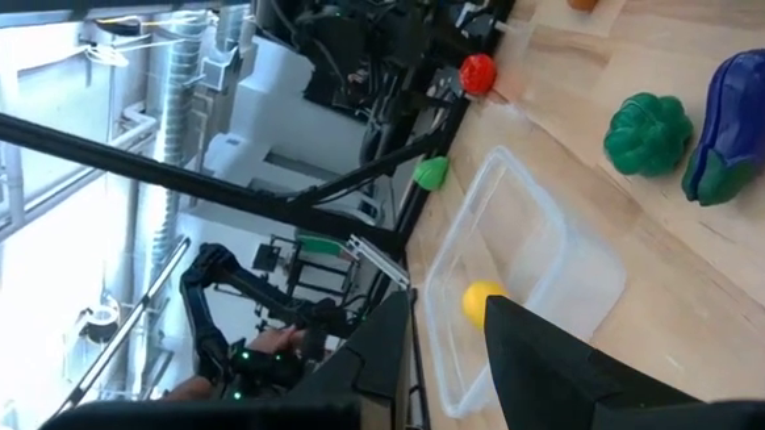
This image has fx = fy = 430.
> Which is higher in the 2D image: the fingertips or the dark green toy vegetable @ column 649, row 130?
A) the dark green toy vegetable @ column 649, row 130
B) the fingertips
A) the dark green toy vegetable @ column 649, row 130
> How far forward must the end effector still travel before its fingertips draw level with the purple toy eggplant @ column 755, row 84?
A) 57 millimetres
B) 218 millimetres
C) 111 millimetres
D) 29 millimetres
C) 111 millimetres
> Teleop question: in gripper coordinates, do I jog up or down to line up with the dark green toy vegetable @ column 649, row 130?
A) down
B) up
B) up
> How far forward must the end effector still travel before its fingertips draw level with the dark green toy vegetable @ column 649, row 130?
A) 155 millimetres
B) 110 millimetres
A) 155 millimetres
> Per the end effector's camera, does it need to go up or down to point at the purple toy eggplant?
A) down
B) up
B) up
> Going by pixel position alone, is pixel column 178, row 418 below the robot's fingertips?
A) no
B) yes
B) yes
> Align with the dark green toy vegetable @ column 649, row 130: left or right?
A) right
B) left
A) right
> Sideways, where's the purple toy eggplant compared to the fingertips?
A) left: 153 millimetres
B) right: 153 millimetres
B) right: 153 millimetres
